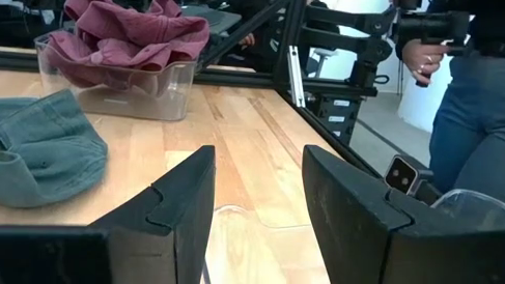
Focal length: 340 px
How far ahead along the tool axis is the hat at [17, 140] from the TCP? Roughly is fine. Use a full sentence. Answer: Along where the gripper points, the separation between its tips and the hat at [17, 140] is 11 inches.
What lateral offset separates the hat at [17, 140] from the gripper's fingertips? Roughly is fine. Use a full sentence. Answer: Seen from the wrist camera, the hat at [17, 140] is offset from the fingertips by 11 inches to the left.
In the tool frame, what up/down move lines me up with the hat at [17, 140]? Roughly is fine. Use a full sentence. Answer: The up/down offset of the hat at [17, 140] from the tool axis, in gripper coordinates, is 5 inches down.
